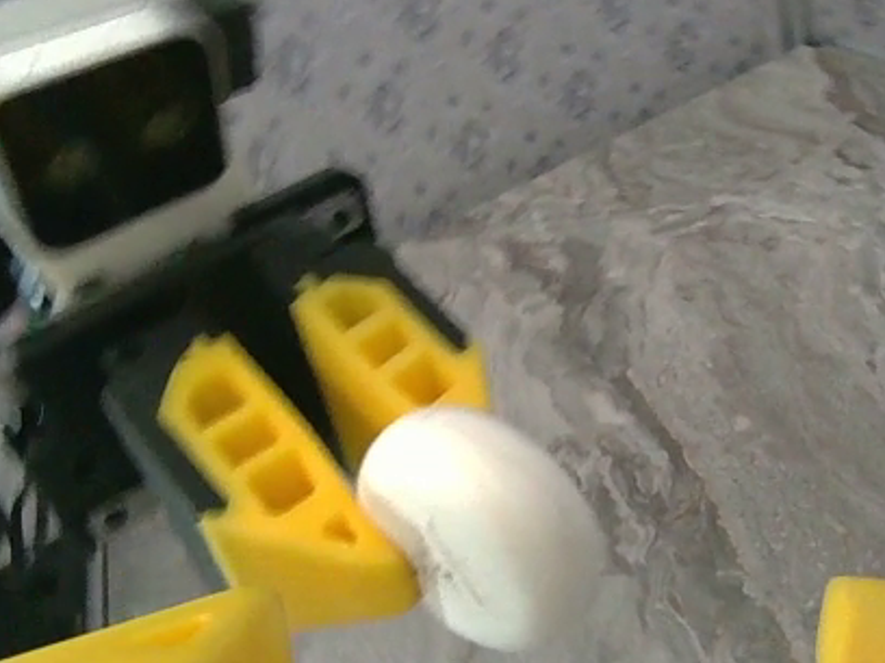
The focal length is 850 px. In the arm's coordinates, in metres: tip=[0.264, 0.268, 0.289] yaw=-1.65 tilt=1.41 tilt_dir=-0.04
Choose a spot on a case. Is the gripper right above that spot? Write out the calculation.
Case: at (489, 531)
Going straight down, the gripper lands: below the image
Error right in the image ≈ -0.016 m
Error up in the image ≈ 0.035 m
Image right, in the arm's axes = (cos(yaw), sin(yaw)) = (cos(-1.65), sin(-1.65)) = (-0.079, -0.997)
Image up, in the arm's axes = (-sin(yaw), cos(yaw)) = (0.997, -0.079)
Move = error right × image right + error up × image up = -0.016 × (-0.079, -0.997) + 0.035 × (0.997, -0.079) = (0.036, 0.013) m
Goal = tip + move = (0.264, 0.268) + (0.036, 0.013) = (0.300, 0.281) m
Distance to move = √(0.036² + 0.013²) = 0.038 m
Lined up (within 0.02 m)? 0.038 ≥ 0.02, so no
